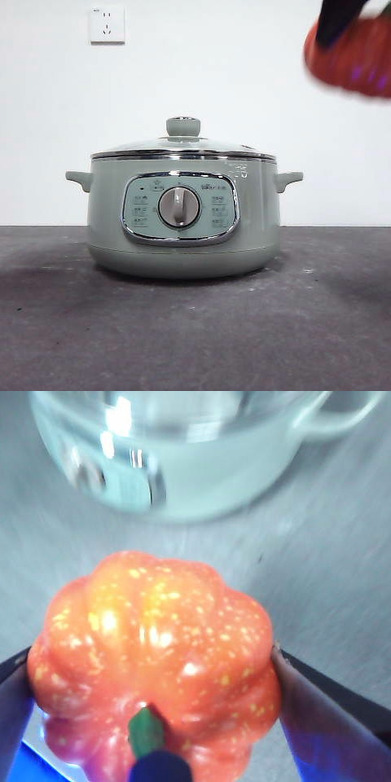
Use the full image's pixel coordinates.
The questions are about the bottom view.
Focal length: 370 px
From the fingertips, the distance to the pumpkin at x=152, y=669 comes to 1.5 inches.
